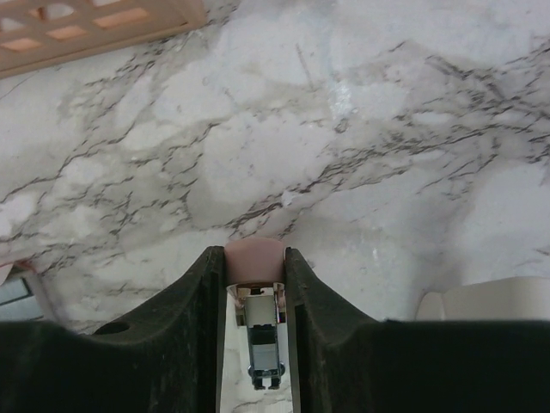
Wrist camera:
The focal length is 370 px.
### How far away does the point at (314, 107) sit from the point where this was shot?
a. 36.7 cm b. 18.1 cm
b

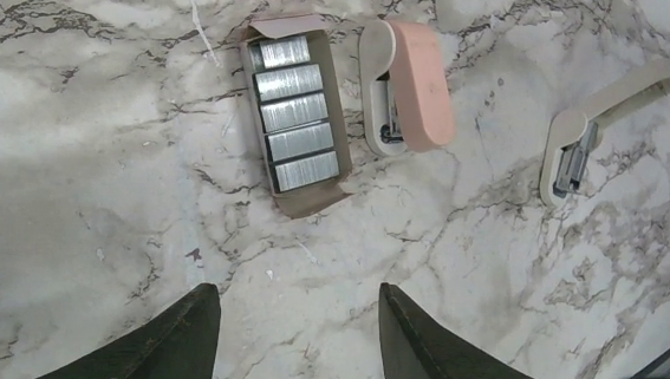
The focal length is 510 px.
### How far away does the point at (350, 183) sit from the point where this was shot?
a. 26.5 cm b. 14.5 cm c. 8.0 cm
a

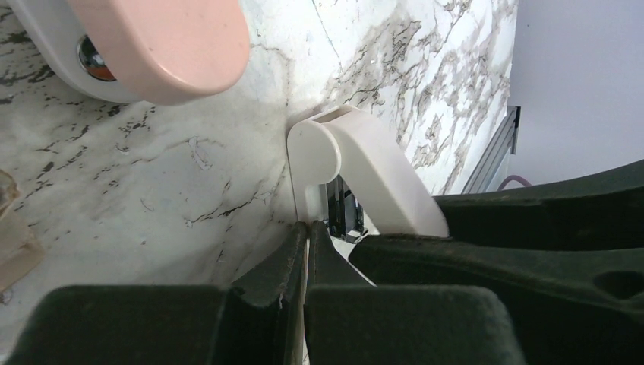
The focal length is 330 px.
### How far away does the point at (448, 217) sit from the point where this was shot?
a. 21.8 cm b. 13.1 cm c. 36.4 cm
b

